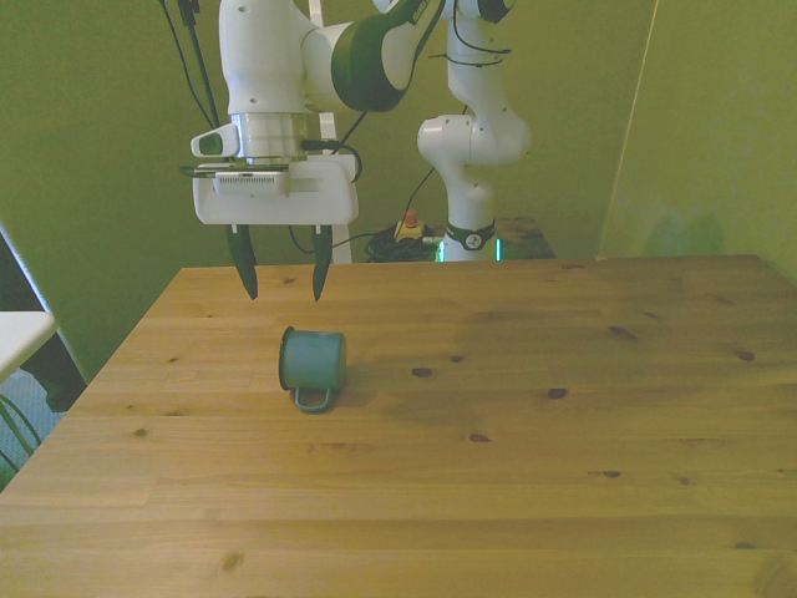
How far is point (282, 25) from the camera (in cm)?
50.9
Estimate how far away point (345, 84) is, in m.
0.53
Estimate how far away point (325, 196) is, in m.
0.56
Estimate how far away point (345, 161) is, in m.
0.56
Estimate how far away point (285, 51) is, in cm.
51.7
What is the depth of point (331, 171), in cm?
55.3
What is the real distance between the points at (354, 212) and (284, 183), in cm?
8.8
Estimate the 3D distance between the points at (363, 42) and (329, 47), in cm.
4.5
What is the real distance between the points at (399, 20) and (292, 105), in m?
0.15
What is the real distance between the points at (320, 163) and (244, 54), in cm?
13.2
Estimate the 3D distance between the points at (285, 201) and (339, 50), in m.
0.17
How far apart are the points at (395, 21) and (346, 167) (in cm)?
16.6
